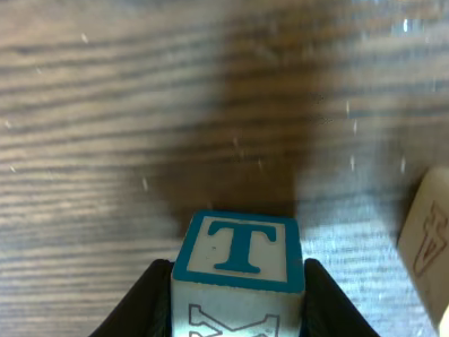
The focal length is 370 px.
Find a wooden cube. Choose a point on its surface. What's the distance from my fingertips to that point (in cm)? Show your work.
Where the fingertips would meet: at (222, 281), depth ≈ 9.5 cm
Wooden cube: at (239, 282), depth ≈ 7.9 cm
Forward = object depth − fingertip depth = 7.9 − 9.5 = -1.6 cm
Right of the fingertips ≈ 0.4 cm
Down from the fingertips ≈ -0.5 cm
Total distance = √(forward² + right² + down²) = √((-1.6)² + 0.4² + (-0.5)²) = 1.7 cm
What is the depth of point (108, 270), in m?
0.121
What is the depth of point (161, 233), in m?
0.114
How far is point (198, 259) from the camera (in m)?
0.086
